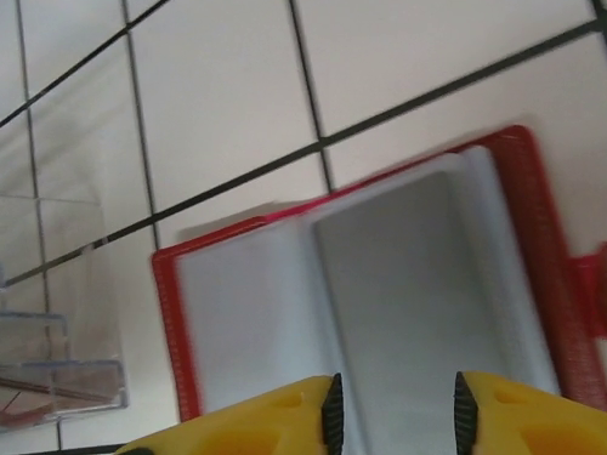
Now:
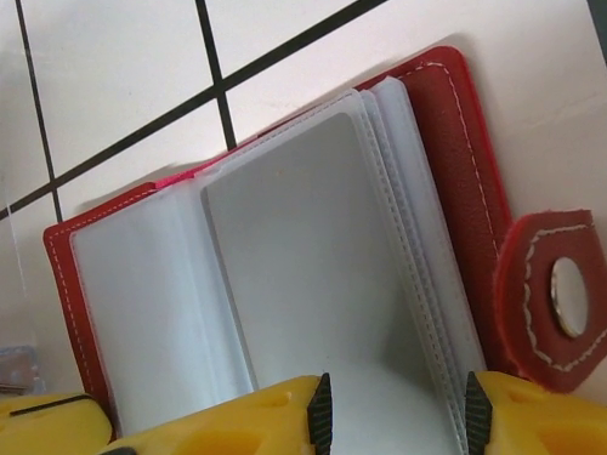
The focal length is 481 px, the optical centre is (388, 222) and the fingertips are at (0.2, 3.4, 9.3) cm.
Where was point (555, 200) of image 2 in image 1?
[599, 236]
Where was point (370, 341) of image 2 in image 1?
[461, 346]
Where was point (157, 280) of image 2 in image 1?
[262, 298]
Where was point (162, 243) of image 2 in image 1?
[268, 266]
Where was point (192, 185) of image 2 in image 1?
[300, 219]
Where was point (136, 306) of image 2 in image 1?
[239, 320]
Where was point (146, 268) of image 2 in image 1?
[251, 288]
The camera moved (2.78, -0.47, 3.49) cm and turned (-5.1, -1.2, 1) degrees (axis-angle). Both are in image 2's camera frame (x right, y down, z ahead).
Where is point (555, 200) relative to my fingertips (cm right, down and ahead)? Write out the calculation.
Same point in image 1: (599, 236)
Lens distortion: small
With the camera's turn undone = (599, 236) rotated by (5.1, 1.2, -1) degrees = (611, 189)
Disparity in x = 611 - 555 = 56 px
Pixels from centre = 611 - 388 = 223 px
Depth = (focal length * move right - pixels from centre * move ahead) / disparity = (481 * 2.78 - 223 * 3.49) / 56 = (1337.18 - 778.27) / 56 = 558.91 / 56 = 10.0 cm
Right of the camera = (x - centre x) * depth / focal length = (555 - 388) * 10.0 / 481 = 3.5 cm
Down from the camera = (y - centre y) * depth / focal length = (200 - 222) * 10.0 / 481 = -0.5 cm
From the fingertips = (right, down, depth) - fingertips = (3.5, -0.5, 10.0) - (0.2, 3.4, 9.3) = (3.3, -3.9, 0.7) cm
If I closed now, would that point be between the fingertips? no
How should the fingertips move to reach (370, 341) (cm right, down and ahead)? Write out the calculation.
Same point in image 1: (461, 346)
Lens distortion: small
With the camera's turn undone = (461, 346) rotated by (5.1, 1.2, -1) degrees = (472, 300)
Disparity in x = 472 - 370 = 102 px
Pixels from centre = 472 - 388 = 84 px
Depth = (focal length * move right - pixels from centre * move ahead) / disparity = (481 * 2.78 - 84 * 3.49) / 102 = (1337.18 - 293.16) / 102 = 1044.02 / 102 = 10.2 cm
Right of the camera = (x - centre x) * depth / focal length = (370 - 388) * 10.2 / 481 = -0.4 cm
Down from the camera = (y - centre y) * depth / focal length = (341 - 222) * 10.2 / 481 = 2.5 cm
From the fingertips = (right, down, depth) - fingertips = (-0.4, 2.5, 10.2) - (0.2, 3.4, 9.3) = (-0.6, -0.9, 0.9) cm
If I closed now, would that point be between the fingertips? maybe
